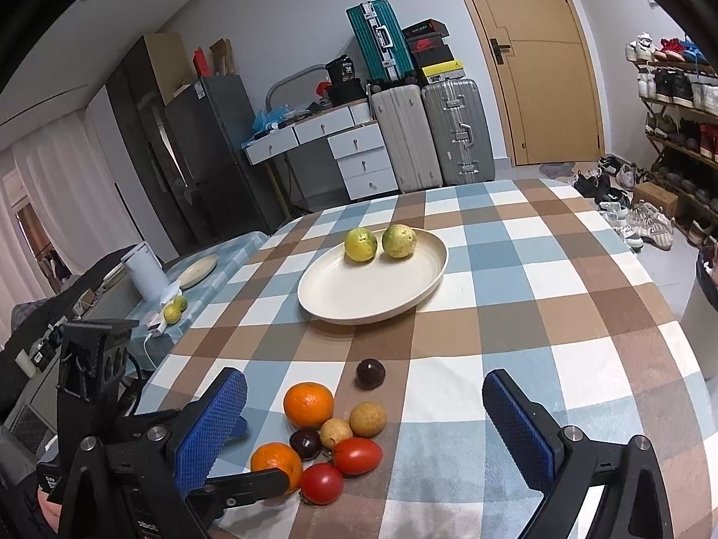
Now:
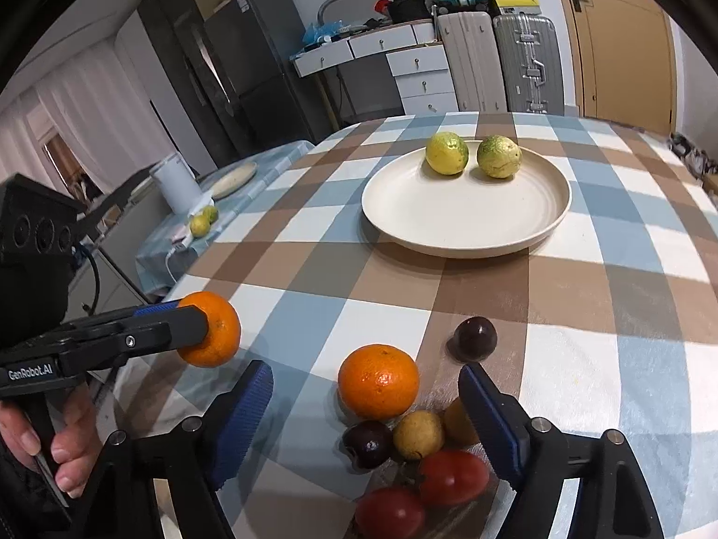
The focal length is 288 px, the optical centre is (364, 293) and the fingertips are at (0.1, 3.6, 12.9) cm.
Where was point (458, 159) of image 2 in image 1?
[367, 249]
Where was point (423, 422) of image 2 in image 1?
[334, 422]
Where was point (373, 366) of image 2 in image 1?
[301, 391]
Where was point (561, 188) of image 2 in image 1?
[443, 257]
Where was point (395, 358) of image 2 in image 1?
[314, 387]
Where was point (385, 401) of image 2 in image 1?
[310, 412]
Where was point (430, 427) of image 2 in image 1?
[338, 424]
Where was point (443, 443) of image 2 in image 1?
[351, 436]
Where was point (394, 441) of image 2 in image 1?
[320, 437]
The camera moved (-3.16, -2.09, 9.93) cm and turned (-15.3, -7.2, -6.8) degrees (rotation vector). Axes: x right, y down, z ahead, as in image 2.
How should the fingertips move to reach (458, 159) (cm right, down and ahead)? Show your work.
Same point in image 1: (367, 249)
Lens distortion: too large to triangulate
Depth ≈ 26.5 cm
Right of the camera ≈ 9.8 cm
Down from the camera ≈ -14.0 cm
Offset = (right, down, depth) - fingertips = (9.8, -14.0, 26.5) - (0.1, 3.6, 12.9) = (9.7, -17.6, 13.6) cm
If I closed now, would that point be between the fingertips? no
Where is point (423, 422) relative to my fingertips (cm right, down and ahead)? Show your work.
Same point in image 1: (334, 422)
Lens distortion: small
Corrected for the turn = (334, 422) rotated by (15.3, 7.2, 6.8) degrees = (362, 335)
Shift in y = 335 - 422 = -87 px
Pixels from centre = 335 - 293 = 42 px
Depth = (focal length · move down - pixels from centre · move ahead) / shift = (288 · (-2.09) - 42 · 9.93) / (-87) = (-601.92 - 417.06) / (-87) = -1018.98 / (-87) = 11.7 cm
Right of the camera ≈ 2.6 cm
Down from the camera ≈ 5.7 cm
Offset = (right, down, depth) - fingertips = (2.6, 5.7, 11.7) - (0.1, 3.6, 12.9) = (2.5, 2.1, -1.2) cm
If I closed now, would that point be between the fingertips? maybe
